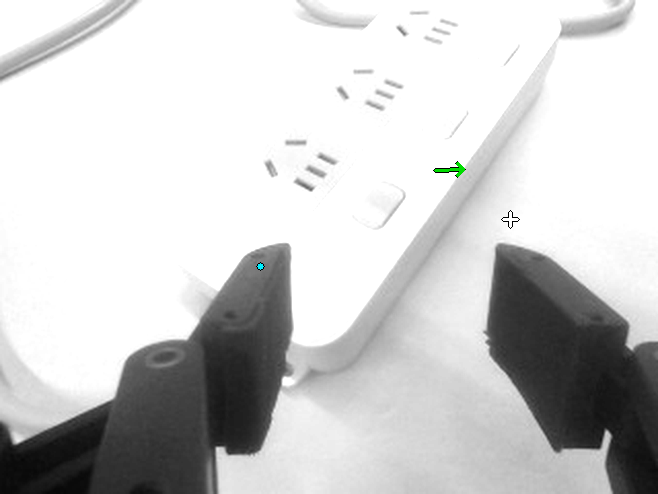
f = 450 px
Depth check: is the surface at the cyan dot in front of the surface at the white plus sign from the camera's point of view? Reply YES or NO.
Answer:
YES.
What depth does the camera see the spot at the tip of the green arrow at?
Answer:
145 mm.
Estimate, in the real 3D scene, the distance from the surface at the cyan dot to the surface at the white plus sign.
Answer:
111 mm.
